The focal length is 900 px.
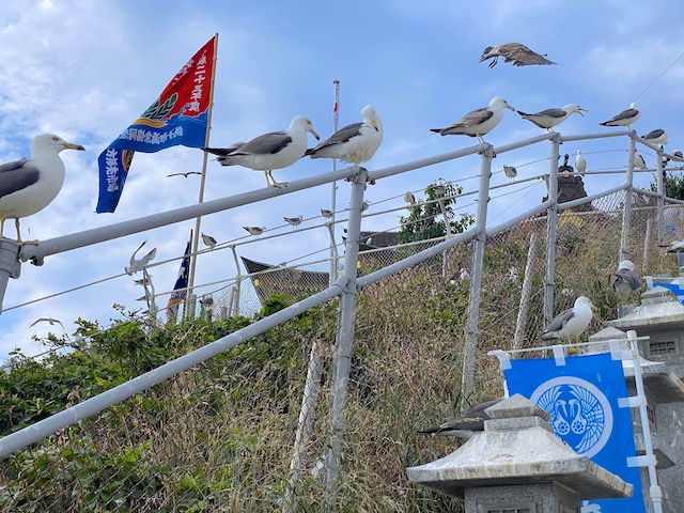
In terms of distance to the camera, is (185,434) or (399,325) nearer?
(185,434)

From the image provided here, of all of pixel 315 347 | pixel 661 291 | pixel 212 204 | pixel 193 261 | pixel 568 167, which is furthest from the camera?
pixel 568 167

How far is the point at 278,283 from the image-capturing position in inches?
489

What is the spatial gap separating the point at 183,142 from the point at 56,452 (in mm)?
11976

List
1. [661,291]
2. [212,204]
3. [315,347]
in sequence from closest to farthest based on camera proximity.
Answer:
[212,204] → [315,347] → [661,291]

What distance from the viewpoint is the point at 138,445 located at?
5.17 m

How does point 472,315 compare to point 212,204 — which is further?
point 472,315

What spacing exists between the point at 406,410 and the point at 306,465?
956 mm

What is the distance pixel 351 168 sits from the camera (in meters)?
5.45

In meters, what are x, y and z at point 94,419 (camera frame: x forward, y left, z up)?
(6.32, 1.74, -1.14)

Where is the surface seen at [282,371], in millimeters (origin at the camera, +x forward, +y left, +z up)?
(7066, 465, -901)

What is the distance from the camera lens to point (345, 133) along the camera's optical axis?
19.4 feet

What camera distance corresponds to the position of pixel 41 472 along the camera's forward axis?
4.70 meters

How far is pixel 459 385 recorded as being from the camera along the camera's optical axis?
5.95 m

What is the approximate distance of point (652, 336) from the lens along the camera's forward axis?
8.19m

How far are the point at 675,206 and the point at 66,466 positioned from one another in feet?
41.9

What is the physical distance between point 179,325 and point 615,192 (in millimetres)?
6254

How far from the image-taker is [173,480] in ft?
14.8

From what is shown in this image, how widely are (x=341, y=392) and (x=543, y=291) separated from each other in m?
4.60

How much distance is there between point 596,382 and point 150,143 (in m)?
11.5

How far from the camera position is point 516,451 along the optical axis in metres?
4.12

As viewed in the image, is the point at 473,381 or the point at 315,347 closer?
the point at 315,347

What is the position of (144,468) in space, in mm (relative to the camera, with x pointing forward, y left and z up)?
(4680, 1024, -1102)
